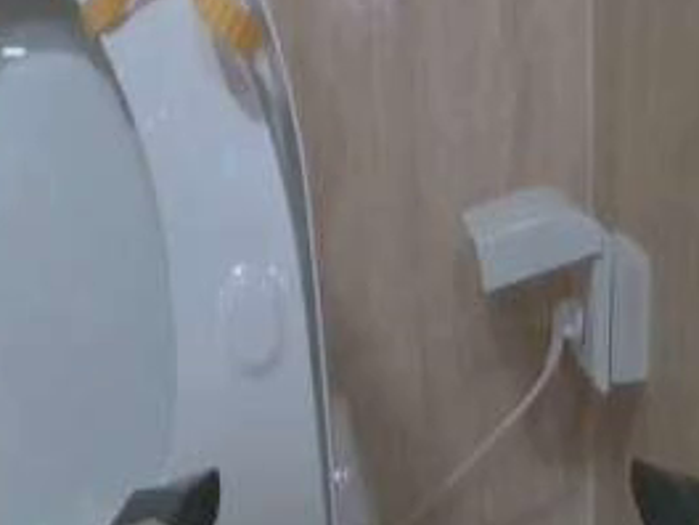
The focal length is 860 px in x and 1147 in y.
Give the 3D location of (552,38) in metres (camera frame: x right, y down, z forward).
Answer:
(0.204, -0.169, 0.840)

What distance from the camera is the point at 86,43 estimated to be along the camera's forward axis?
1.870 feet

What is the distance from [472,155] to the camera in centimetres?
85.4

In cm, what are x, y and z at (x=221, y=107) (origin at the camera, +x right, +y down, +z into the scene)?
(-7.8, -7.3, 53.0)

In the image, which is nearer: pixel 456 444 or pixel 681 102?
pixel 681 102

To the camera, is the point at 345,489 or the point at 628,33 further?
the point at 628,33

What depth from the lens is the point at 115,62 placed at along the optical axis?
21.09 inches

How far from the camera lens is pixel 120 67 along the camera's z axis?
0.535 m

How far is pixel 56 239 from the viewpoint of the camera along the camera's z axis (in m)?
0.579

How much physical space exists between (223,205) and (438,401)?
1.369ft

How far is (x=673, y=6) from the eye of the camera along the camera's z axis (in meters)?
0.648

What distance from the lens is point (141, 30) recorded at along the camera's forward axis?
1.759 ft

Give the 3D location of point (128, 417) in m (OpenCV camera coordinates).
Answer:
(-0.146, 0.076, 0.579)

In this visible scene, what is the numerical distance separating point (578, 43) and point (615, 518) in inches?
13.91

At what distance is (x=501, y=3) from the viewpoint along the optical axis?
2.741 ft

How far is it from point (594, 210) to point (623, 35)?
0.488ft

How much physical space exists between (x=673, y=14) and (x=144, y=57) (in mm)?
401

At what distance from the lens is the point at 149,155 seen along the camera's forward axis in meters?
0.530

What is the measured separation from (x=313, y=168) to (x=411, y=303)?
0.143 meters

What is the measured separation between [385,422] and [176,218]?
409 millimetres

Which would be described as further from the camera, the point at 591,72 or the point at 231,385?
the point at 591,72
